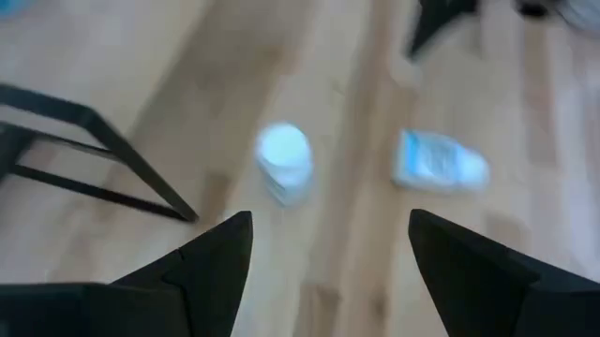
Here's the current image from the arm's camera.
- How far away from the viewer does the spot at <36, 51> sit?
- 37.8 centimetres.
- is the spot at <562, 33> closer than 80 centimetres to the camera
- Yes.
- What distance separates the spot at <91, 109> from the camera?
- 14.0 centimetres.
- Along the viewing direction, how far away is the spot at <199, 290>?
- 6.5 centimetres.
- Is the spot at <114, 64> farther from the camera than the spot at <201, 230>, or is it the other way around?
- The spot at <114, 64>.
- How far does the spot at <201, 230> sit from the spot at <36, 51>?
- 32.6 centimetres.
